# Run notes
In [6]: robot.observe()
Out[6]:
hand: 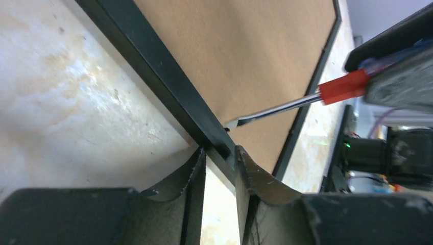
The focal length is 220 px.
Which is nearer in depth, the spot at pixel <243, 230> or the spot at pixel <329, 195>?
the spot at pixel <329, 195>
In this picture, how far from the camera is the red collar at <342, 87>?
around 4.3 inches
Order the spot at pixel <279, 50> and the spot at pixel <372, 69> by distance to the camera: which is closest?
the spot at pixel <372, 69>
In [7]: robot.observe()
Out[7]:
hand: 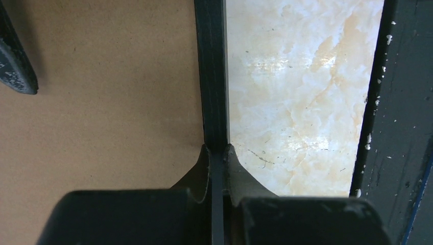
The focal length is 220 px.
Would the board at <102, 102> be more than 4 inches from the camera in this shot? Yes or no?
yes
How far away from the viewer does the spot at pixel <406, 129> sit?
around 8.1 inches
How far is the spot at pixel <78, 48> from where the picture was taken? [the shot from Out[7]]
around 6.4 inches
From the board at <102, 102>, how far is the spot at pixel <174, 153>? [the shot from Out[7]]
around 2.9 inches
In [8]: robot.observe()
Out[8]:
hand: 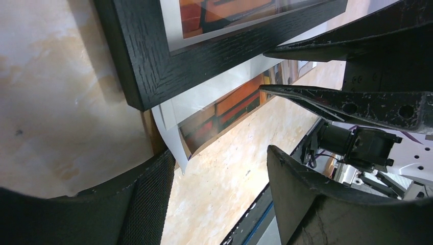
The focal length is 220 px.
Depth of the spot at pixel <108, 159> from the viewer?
around 4.7 inches
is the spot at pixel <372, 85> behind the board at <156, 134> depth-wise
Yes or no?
yes
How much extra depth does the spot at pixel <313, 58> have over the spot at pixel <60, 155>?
around 3.8 inches
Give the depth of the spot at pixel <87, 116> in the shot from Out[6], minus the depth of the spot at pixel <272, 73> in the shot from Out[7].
-3.7 inches
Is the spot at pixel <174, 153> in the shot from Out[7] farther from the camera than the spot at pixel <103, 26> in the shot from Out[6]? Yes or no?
yes
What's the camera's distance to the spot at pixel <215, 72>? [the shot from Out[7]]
around 5.2 inches
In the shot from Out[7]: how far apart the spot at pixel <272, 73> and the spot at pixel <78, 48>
around 6.1 inches
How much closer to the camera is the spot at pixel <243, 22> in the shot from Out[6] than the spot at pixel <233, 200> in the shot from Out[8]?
4.0 inches
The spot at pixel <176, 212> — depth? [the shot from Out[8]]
around 7.2 inches
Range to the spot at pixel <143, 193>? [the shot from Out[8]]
around 3.6 inches
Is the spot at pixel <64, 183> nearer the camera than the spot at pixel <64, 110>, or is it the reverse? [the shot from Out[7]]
the spot at pixel <64, 110>
